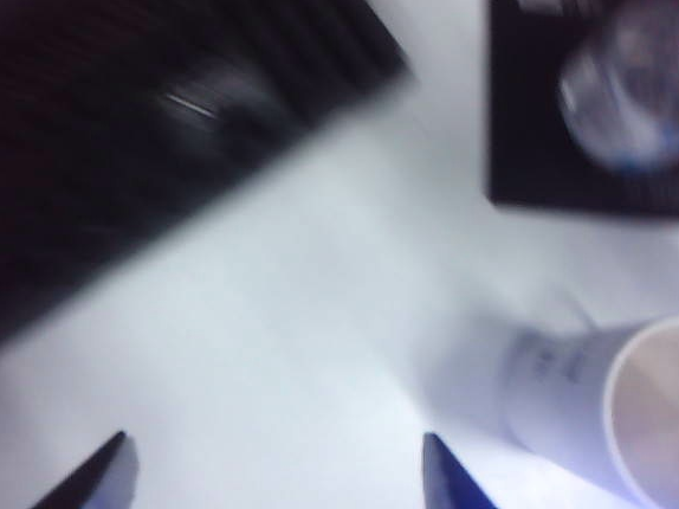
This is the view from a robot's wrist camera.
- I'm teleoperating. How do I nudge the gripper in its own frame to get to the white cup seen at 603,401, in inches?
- Move the gripper 4.8 inches to the right, 3.6 inches down and 3.7 inches forward.
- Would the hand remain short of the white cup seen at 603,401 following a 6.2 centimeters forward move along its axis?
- Yes
